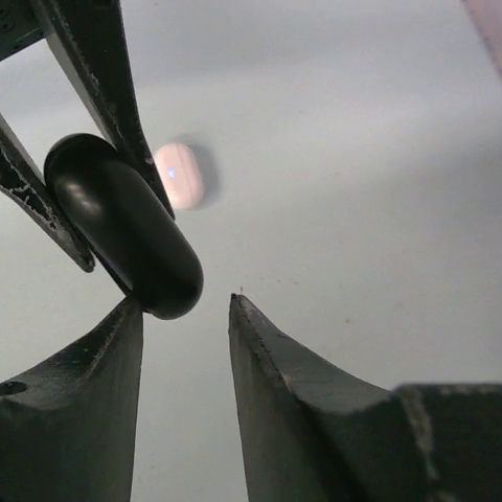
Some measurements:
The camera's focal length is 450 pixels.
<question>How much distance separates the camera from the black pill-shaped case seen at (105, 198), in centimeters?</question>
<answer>about 12.7 cm</answer>
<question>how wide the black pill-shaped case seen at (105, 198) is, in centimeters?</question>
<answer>about 2.4 cm</answer>
